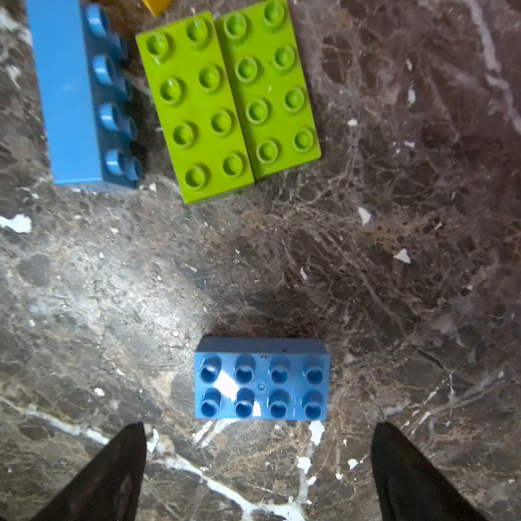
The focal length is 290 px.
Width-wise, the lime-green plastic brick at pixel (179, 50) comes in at 1.2 inches.
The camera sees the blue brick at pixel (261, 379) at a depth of 5.4 inches.
